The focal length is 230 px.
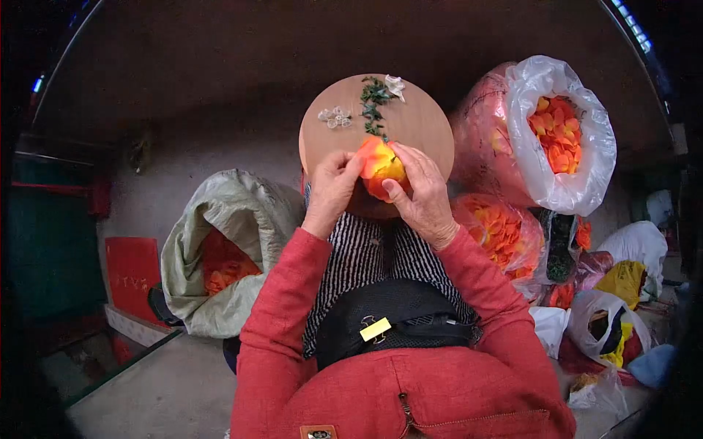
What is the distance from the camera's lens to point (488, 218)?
1.948ft

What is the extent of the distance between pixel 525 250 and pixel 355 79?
623mm

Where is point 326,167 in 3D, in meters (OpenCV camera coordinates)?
(-0.036, -0.072, 0.294)

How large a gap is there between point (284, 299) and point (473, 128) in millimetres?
573

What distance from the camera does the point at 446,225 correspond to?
0.935ft

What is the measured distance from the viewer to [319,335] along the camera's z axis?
1.115 ft

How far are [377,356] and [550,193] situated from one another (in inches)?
18.25

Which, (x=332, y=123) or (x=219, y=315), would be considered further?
(x=219, y=315)

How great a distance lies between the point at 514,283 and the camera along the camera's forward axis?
1.757 feet

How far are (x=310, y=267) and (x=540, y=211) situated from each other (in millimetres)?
820

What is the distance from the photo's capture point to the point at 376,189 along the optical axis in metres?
0.306

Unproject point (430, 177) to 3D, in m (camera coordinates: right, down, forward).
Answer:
(0.101, -0.057, 0.277)

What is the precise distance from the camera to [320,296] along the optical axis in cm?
37.3

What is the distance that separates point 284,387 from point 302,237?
7.37 inches

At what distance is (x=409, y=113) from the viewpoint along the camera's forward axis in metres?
0.380

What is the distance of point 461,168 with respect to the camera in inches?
24.37

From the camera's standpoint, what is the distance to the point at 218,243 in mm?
571

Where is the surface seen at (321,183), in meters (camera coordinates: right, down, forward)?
(-0.041, -0.048, 0.285)

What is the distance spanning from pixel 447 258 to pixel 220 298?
55.3cm
